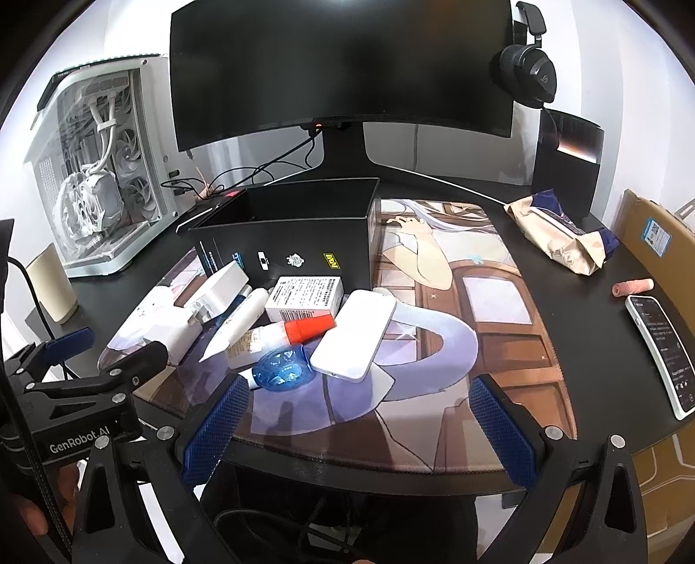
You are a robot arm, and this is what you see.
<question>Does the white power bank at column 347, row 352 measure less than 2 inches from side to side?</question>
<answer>yes</answer>
